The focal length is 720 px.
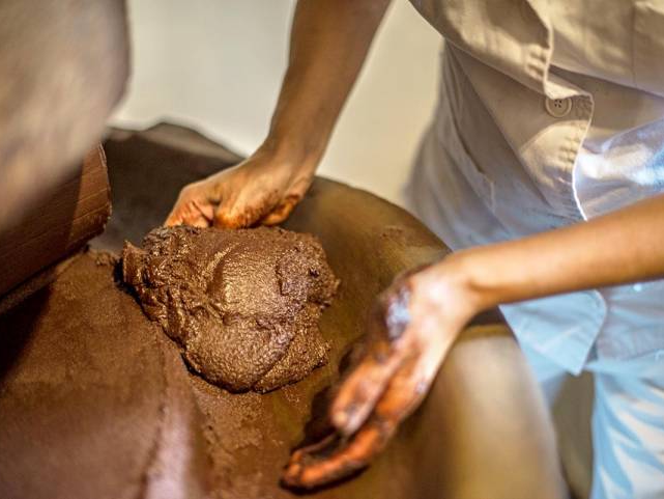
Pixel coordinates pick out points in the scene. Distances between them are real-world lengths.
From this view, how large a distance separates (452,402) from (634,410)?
0.47m

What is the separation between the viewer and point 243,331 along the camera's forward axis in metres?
0.80

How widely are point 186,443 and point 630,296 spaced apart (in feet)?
1.96

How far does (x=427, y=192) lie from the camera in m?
1.22

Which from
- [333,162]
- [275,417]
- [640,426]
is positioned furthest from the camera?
[333,162]

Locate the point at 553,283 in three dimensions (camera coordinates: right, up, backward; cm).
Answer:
(20, -3, -65)

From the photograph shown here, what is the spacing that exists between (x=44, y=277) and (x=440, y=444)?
483 mm

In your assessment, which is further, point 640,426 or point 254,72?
point 254,72

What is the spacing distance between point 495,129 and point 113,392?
57 centimetres

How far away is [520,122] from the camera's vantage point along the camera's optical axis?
0.83 m

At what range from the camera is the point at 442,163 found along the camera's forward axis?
1161 mm

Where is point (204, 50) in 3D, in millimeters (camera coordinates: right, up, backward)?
(-322, 503, -1826)

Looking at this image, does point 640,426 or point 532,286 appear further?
point 640,426

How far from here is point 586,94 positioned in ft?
2.55

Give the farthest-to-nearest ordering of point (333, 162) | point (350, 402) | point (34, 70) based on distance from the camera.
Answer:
point (333, 162), point (350, 402), point (34, 70)

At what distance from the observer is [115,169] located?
3.44 ft

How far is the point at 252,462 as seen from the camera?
742 millimetres

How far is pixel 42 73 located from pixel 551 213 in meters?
0.65

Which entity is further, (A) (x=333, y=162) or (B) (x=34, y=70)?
(A) (x=333, y=162)

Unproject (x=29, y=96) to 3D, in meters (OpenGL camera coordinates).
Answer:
(-0.20, 0.10, -0.48)

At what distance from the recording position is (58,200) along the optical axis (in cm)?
77

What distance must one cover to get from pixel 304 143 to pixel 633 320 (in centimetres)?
50

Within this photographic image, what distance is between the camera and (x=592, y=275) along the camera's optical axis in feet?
2.12
